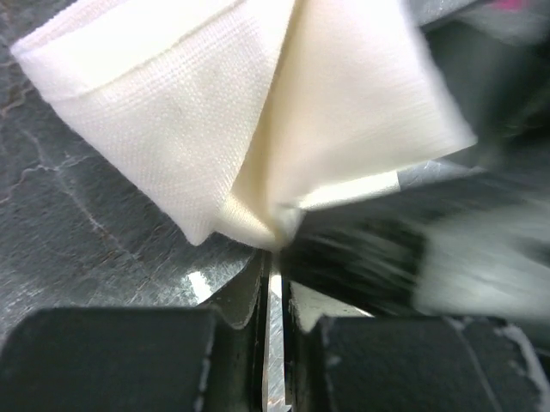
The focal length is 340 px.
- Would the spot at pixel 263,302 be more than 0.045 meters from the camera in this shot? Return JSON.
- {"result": true}
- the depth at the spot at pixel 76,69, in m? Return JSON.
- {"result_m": 0.073}
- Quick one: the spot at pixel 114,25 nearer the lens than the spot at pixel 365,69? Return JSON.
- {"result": true}
